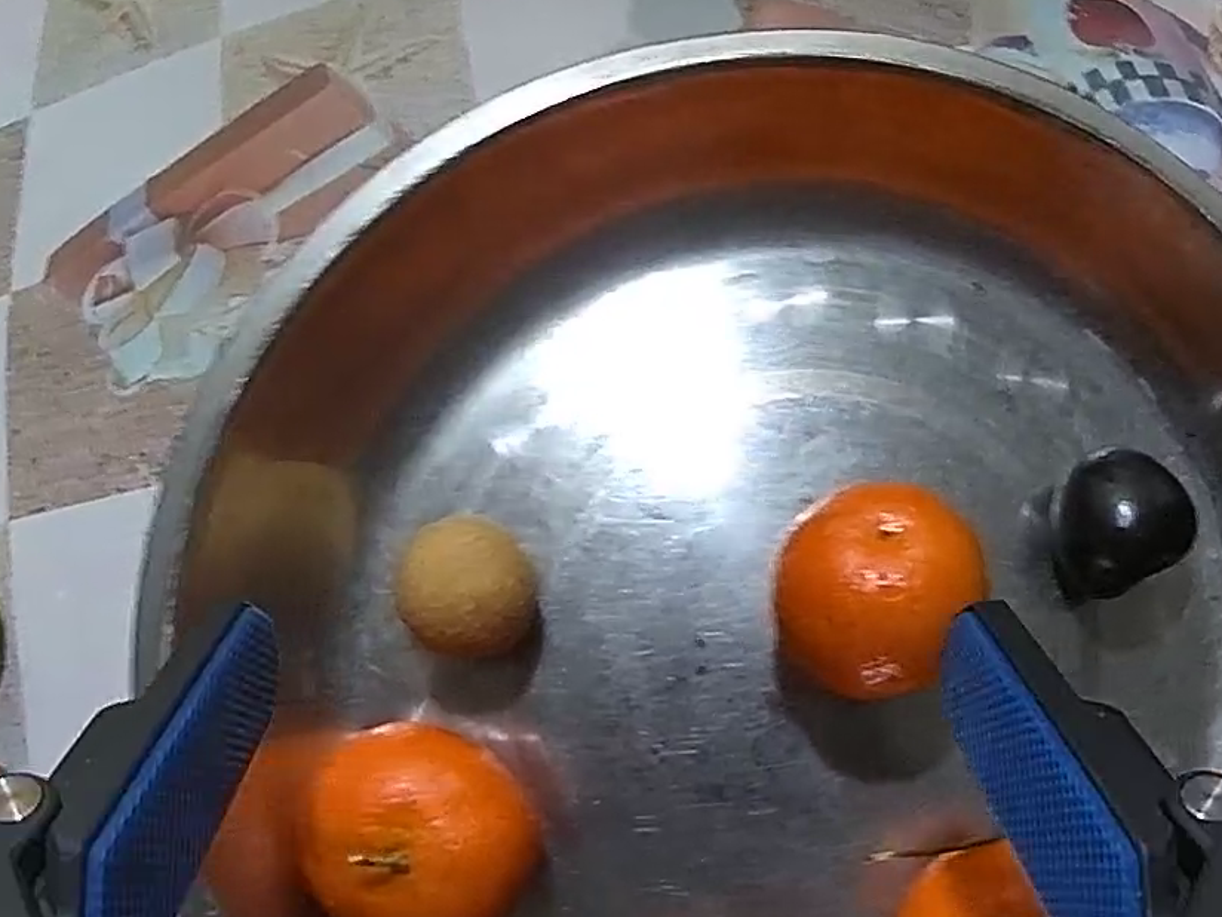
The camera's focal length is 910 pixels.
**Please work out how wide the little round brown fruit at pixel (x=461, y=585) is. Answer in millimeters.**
25 mm

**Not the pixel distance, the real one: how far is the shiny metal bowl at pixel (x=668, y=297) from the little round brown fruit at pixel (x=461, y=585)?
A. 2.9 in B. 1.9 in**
A

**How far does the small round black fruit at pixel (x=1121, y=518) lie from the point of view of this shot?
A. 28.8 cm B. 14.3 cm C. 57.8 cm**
B

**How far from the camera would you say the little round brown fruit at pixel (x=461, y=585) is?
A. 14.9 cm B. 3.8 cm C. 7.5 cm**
A

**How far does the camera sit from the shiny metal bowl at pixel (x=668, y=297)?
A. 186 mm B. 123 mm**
A

